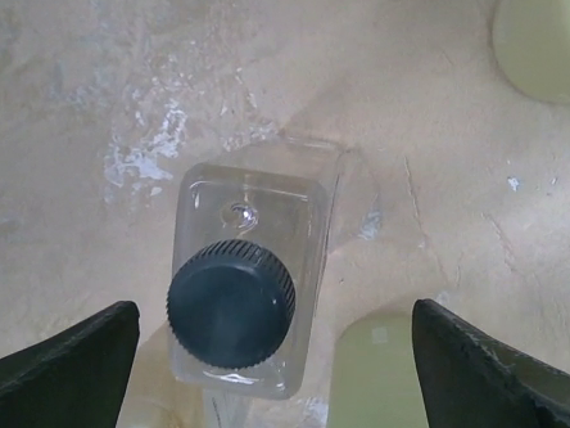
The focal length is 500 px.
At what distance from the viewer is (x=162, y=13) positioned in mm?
301

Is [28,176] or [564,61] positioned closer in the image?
[564,61]

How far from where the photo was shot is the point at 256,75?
30.0 centimetres

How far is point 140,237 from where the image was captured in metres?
0.332

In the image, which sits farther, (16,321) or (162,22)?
(16,321)

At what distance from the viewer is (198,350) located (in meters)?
0.139

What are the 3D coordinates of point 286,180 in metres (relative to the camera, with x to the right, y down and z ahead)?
(0.001, -0.010, 0.149)

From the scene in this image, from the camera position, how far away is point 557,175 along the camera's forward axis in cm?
28.6

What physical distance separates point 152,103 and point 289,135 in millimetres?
88

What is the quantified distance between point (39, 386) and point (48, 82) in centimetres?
27.5

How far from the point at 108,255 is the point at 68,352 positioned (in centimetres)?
24.5

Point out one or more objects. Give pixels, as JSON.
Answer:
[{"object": "clear square bottle", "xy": [252, 242]}]

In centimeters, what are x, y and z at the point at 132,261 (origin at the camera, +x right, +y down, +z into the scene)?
(-10.2, 3.2, 33.6)

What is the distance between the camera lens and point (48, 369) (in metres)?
0.095

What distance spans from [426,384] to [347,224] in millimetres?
185

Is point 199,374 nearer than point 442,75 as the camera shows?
Yes

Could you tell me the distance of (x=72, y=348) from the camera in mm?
105

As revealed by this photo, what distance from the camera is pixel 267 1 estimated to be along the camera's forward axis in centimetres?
29.1
